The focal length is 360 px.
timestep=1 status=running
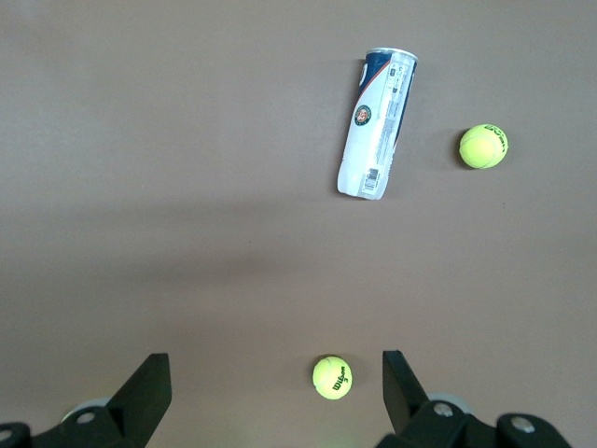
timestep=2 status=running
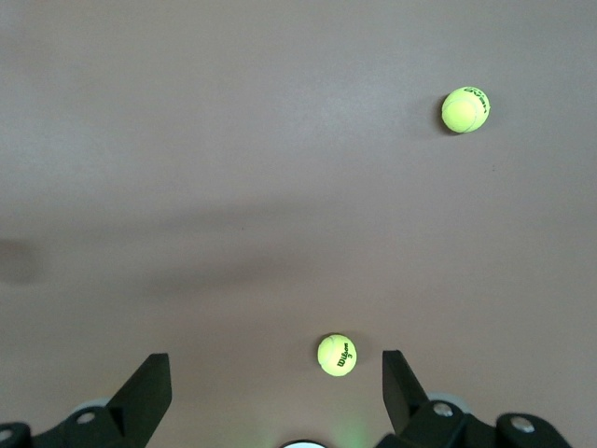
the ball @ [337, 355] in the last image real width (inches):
2.7
